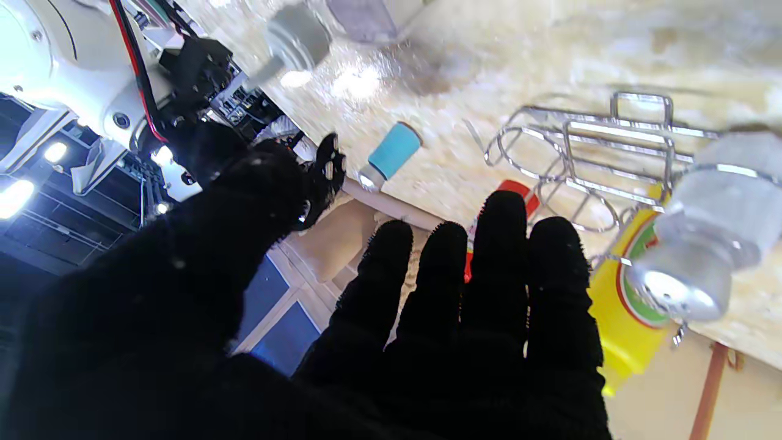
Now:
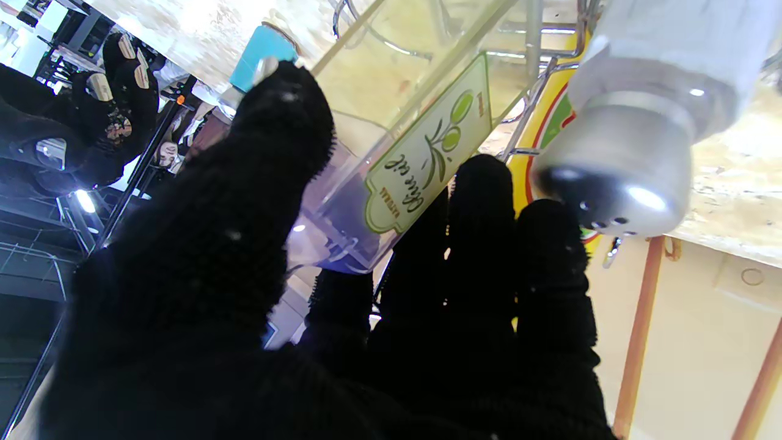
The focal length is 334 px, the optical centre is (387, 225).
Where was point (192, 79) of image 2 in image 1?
[299, 135]
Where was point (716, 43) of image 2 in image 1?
[747, 220]
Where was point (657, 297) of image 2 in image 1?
[718, 404]
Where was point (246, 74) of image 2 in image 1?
[382, 156]
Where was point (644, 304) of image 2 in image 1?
[705, 408]
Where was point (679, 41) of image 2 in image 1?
[725, 215]
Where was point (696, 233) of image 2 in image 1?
[758, 349]
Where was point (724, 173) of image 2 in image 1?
[777, 296]
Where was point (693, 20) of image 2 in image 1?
[734, 205]
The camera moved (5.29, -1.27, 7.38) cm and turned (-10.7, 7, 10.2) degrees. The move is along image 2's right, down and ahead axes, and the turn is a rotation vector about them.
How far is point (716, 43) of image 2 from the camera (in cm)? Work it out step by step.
Match in image 1: (747, 220)
Lens distortion: too large to triangulate
Depth ≈ 7.1 cm
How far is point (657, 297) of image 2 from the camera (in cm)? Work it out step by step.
Match in image 1: (718, 404)
Lens distortion: too large to triangulate
Depth ≈ 30.3 cm
